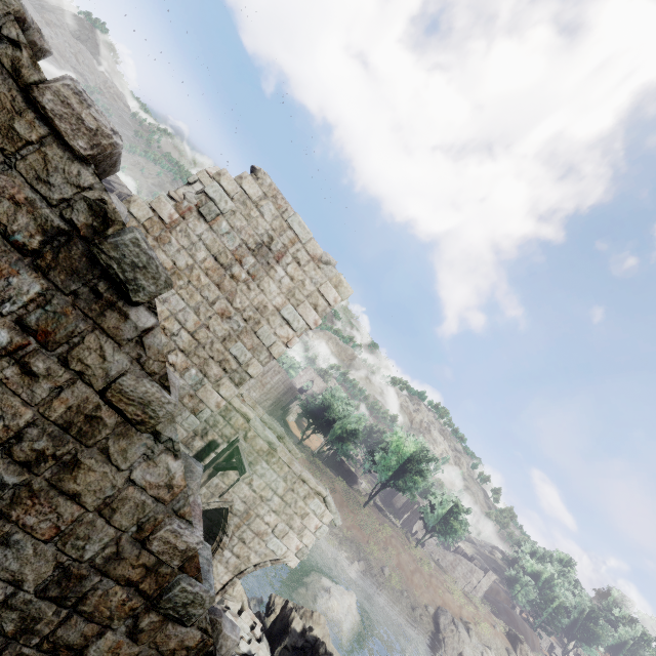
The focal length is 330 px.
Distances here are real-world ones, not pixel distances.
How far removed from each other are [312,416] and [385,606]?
970 inches

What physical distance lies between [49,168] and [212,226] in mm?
5379

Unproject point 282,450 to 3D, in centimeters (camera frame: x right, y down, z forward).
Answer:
(-143, 385, 1030)

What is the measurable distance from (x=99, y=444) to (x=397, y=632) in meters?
41.3

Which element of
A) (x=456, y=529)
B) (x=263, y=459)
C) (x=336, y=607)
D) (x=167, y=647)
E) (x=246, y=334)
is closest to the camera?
(x=167, y=647)

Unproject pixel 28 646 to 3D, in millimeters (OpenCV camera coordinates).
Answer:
(-3274, 3476, 3582)

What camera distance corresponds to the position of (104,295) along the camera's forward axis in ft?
10.8

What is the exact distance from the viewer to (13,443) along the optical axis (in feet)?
10.5

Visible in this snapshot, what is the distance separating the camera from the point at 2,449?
317 cm

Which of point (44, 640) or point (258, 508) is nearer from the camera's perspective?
point (44, 640)

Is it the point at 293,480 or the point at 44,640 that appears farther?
the point at 293,480

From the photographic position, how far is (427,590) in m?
40.3

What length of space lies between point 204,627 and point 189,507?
1905 millimetres

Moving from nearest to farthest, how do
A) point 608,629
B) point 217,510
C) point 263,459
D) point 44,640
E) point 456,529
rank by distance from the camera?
point 44,640
point 263,459
point 217,510
point 456,529
point 608,629

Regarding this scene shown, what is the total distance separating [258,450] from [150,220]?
704cm

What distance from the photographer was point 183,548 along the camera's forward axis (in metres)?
4.09

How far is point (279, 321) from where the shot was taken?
29.3 ft

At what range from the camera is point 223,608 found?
1082cm

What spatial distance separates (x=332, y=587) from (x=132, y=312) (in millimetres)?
29706

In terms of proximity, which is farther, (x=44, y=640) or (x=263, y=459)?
(x=263, y=459)

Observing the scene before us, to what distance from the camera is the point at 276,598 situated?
15.7 meters

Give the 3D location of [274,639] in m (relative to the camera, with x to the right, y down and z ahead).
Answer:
(-1.90, 10.97, 11.56)

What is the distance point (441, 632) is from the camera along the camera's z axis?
119 feet
